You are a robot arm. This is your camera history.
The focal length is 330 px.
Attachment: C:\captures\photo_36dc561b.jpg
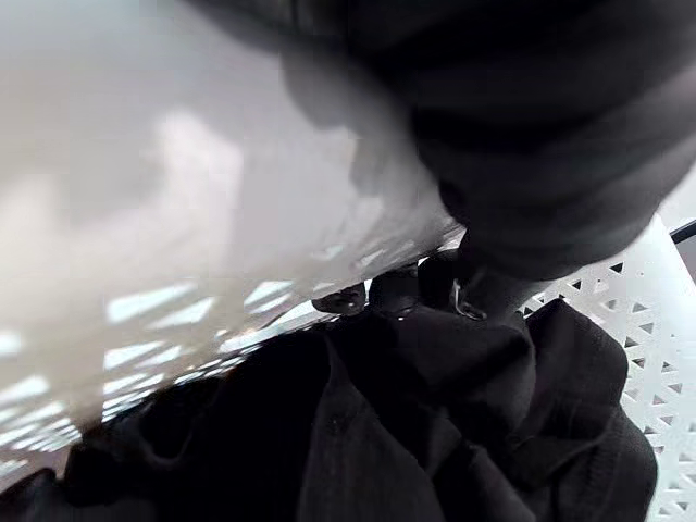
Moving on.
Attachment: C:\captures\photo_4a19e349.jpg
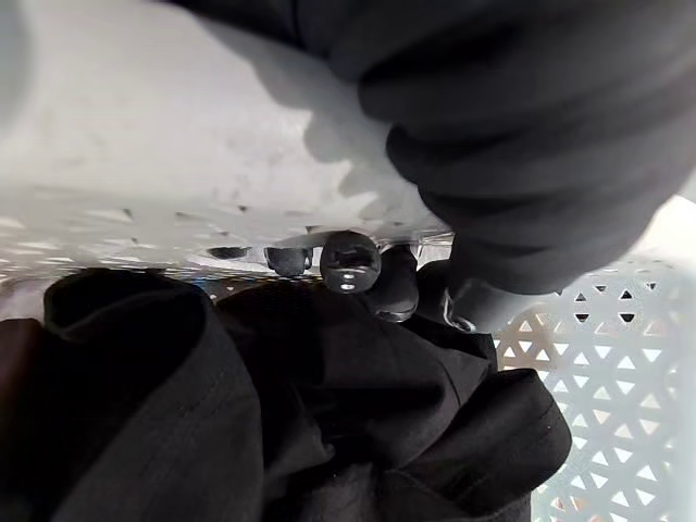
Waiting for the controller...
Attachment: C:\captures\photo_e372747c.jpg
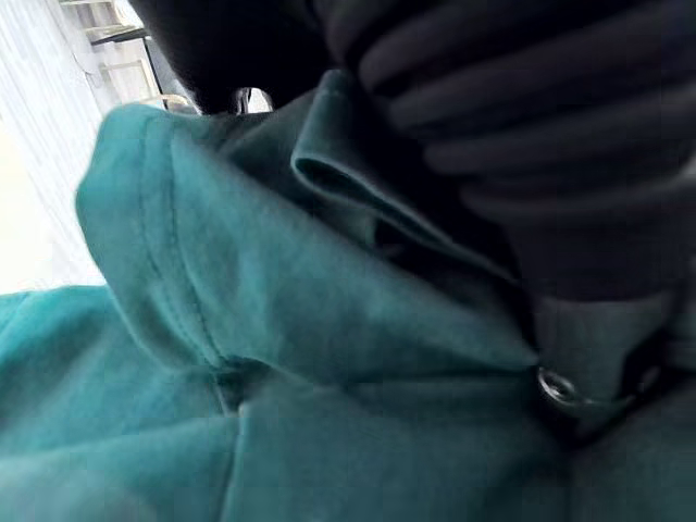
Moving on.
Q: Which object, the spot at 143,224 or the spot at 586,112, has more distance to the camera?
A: the spot at 143,224
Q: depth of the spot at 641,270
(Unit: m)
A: 0.062 m
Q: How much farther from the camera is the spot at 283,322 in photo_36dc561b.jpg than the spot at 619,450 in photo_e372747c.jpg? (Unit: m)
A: 0.034 m
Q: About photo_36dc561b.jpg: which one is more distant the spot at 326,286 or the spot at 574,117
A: the spot at 326,286
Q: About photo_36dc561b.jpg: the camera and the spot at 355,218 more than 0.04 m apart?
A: yep
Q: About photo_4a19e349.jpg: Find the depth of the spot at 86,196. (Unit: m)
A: 0.061 m
